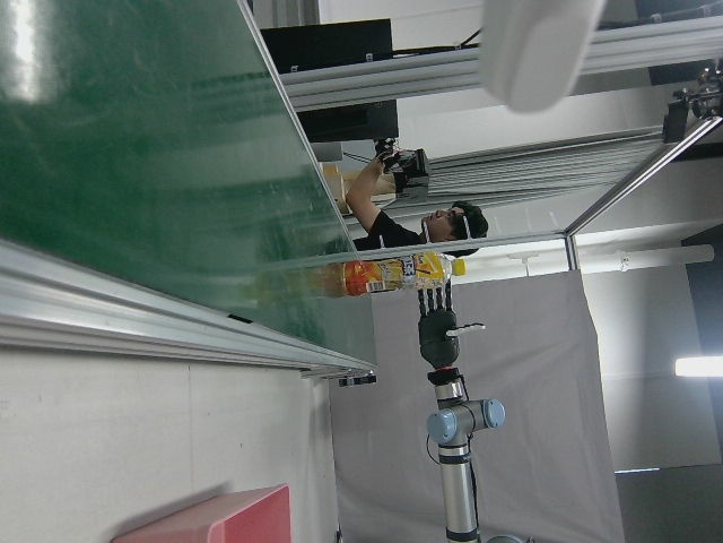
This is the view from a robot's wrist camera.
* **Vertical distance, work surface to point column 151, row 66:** 0 mm
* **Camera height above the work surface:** 103 mm
